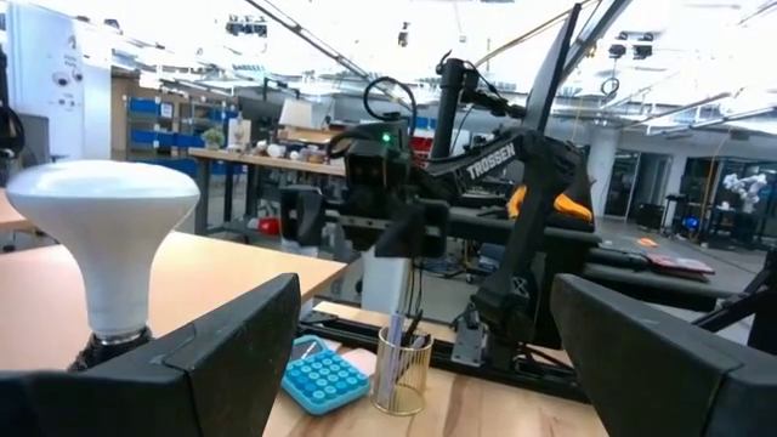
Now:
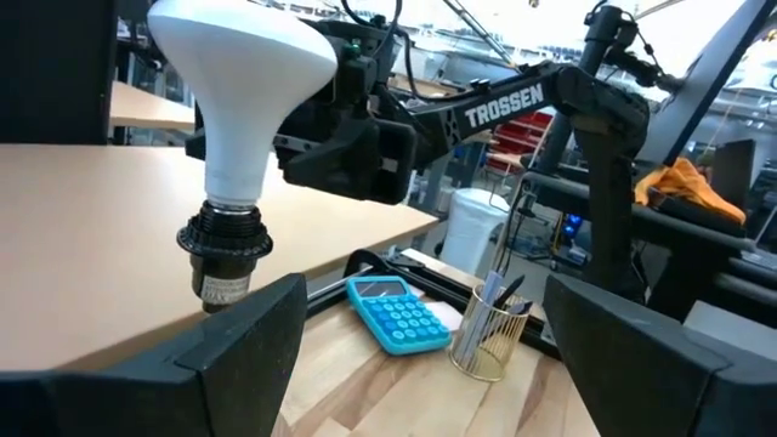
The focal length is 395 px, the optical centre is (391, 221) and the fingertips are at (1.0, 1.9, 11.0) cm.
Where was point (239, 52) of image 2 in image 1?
[105, 213]
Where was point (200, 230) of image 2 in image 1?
[91, 363]
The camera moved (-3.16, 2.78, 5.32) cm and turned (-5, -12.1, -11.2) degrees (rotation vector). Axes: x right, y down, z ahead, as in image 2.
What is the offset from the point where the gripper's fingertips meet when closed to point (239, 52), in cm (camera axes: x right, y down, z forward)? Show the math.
In image 1: (105, 213)
Lens distortion: small
With the camera's turn undone = (105, 213) rotated by (5, 12.1, 11.2) degrees = (223, 139)
Parallax in y = 139 - 52 = 87 px
Pixels from centre = 139 - 221 = -82 px
Depth = (focal length × move down - pixels from centre × move ahead) / parallax = (395 × 2.78 - (-82) × 5.32) / 87 = (1098.1 - (-436.24)) / 87 = 1534.34 / 87 = 17.6 cm
Right of the camera ≈ -6.9 cm
Down from the camera ≈ -7.7 cm
Offset = (right, down, depth) - fingertips = (-6.9, -7.7, 17.6) - (1.0, 1.9, 11.0) = (-7.9, -9.6, 6.6) cm
Between the fingers? no
